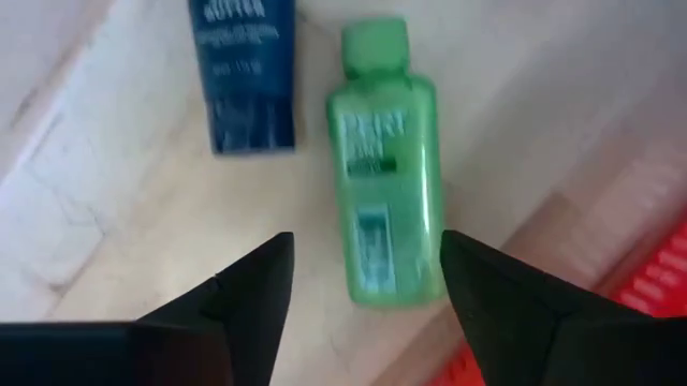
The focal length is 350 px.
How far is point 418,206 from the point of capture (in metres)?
0.117

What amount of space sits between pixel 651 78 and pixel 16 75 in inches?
9.76

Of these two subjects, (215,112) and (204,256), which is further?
(204,256)

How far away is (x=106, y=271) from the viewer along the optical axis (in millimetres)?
151

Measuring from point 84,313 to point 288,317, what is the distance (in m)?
0.091

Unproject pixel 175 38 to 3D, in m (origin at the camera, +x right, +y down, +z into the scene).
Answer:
(-0.063, -0.059, 0.132)

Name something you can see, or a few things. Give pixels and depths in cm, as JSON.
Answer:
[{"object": "bright green little bottle", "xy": [384, 161], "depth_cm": 11.4}, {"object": "dark blue flat pack", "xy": [242, 75], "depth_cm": 11.2}]

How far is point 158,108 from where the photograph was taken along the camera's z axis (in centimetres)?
13.7

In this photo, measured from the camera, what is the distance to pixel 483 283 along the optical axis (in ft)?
0.266

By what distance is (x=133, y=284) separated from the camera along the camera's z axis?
0.152 metres

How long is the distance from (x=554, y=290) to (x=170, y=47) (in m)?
0.146

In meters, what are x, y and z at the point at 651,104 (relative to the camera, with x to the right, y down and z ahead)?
(0.124, -0.036, 0.139)

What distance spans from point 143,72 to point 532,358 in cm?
15.4

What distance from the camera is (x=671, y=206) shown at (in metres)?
0.146

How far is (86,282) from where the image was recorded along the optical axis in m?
0.152

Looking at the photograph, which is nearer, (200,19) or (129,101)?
(200,19)

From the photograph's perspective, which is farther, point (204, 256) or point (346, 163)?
point (204, 256)

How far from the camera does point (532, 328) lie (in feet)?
0.212
